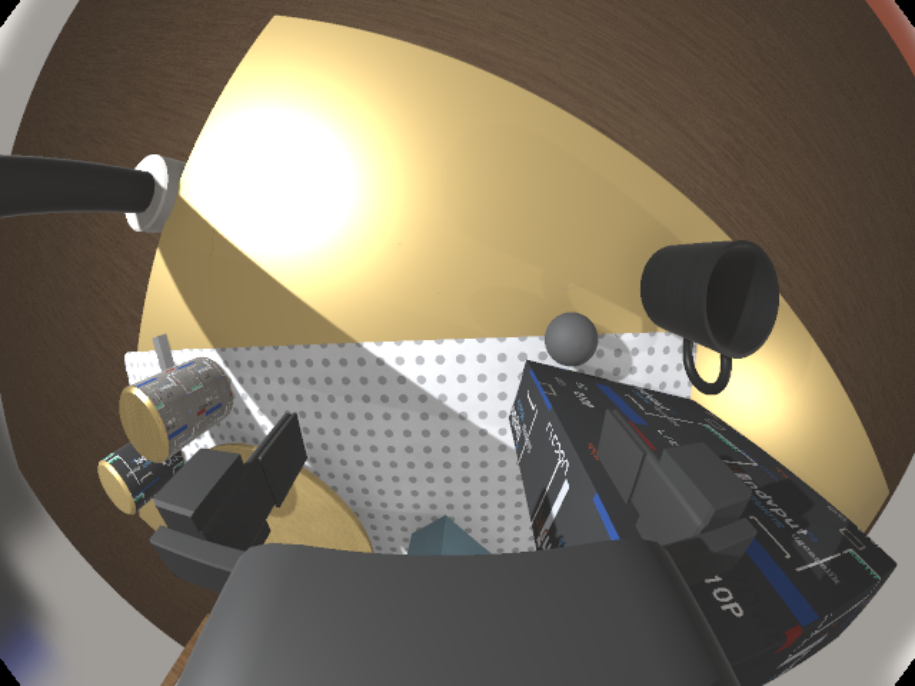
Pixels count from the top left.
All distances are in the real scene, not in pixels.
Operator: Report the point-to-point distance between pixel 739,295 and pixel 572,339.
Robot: approximately 15.6 cm
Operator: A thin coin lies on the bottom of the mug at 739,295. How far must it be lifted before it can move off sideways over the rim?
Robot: approximately 8.9 cm
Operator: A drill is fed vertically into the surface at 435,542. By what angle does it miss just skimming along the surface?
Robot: approximately 0 deg
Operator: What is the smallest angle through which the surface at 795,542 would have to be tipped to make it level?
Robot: approximately 90 deg
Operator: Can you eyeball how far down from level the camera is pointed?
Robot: approximately 77 deg
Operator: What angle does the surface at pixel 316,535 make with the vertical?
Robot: approximately 90 deg
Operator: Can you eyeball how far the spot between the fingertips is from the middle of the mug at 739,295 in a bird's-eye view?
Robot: approximately 19.7 cm
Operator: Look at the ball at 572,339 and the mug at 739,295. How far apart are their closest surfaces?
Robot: approximately 5.6 cm
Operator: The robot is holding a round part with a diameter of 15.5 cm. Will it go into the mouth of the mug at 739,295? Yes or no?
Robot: no
